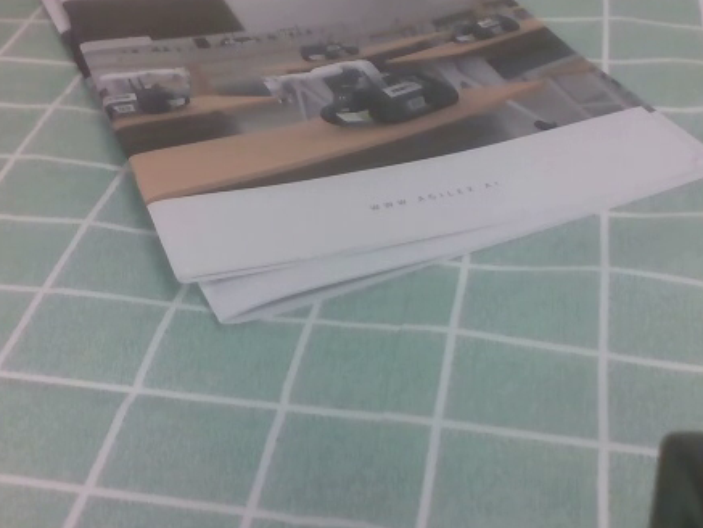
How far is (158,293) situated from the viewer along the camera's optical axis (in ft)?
1.11

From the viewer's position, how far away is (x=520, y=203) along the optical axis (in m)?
0.37

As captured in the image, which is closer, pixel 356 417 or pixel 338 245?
pixel 356 417

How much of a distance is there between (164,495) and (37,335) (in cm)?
8.6

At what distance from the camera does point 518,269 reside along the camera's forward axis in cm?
34.3

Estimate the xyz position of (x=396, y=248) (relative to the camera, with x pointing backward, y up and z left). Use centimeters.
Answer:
(-35.1, 0.6, -1.6)

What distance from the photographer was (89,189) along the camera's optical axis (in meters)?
0.39

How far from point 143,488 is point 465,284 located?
5.16 inches

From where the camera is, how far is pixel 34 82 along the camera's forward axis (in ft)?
1.51

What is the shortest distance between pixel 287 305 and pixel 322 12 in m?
0.22

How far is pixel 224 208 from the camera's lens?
36.3 centimetres

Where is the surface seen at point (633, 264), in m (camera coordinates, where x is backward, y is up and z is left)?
(-0.342, 0.000, -0.098)

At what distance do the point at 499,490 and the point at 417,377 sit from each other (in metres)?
0.05

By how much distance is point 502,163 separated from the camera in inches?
15.35

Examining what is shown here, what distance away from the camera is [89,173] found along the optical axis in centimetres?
40.0

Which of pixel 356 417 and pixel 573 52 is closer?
pixel 356 417

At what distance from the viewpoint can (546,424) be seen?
28.7 cm

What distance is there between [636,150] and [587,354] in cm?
12.0

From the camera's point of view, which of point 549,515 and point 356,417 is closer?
point 549,515

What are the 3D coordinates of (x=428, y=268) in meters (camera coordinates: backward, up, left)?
(-0.345, -0.001, -0.027)

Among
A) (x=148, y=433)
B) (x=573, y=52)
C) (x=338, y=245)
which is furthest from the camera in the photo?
(x=573, y=52)

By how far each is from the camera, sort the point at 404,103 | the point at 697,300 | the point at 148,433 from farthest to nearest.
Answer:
the point at 404,103 → the point at 697,300 → the point at 148,433

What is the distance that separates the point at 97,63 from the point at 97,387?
198mm
